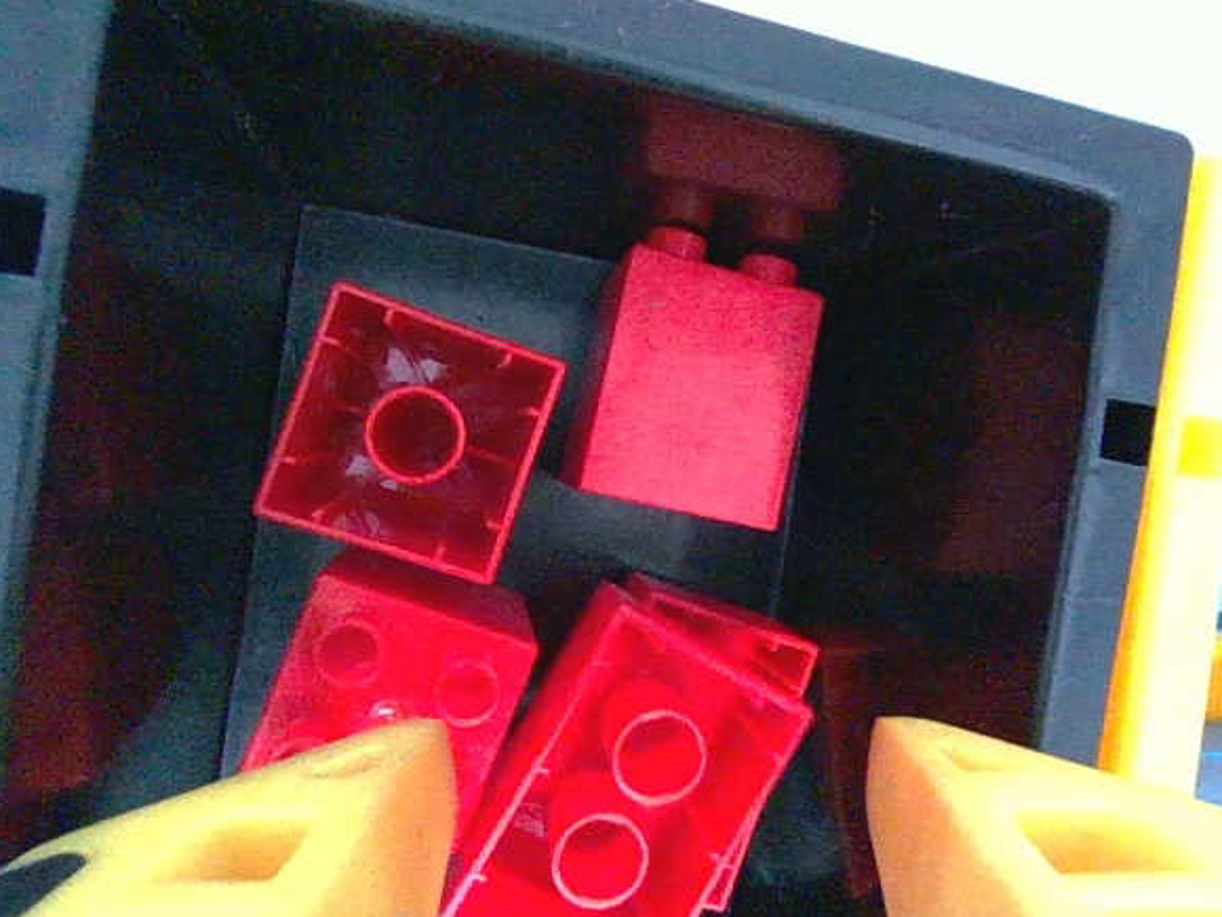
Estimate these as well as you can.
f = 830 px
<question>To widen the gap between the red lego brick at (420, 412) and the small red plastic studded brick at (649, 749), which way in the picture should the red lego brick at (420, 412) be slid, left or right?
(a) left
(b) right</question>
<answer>a</answer>
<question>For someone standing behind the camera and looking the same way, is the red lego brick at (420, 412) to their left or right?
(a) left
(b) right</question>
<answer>a</answer>
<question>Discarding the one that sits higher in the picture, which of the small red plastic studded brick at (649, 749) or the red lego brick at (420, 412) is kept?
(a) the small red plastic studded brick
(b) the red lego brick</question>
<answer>a</answer>
